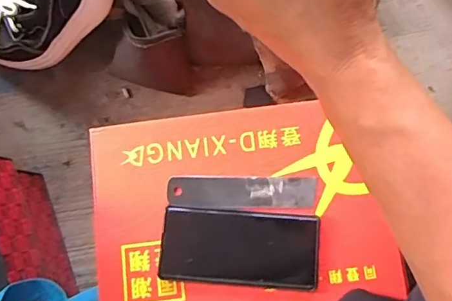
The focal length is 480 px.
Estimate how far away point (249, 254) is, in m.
0.51
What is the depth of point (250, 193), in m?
0.53
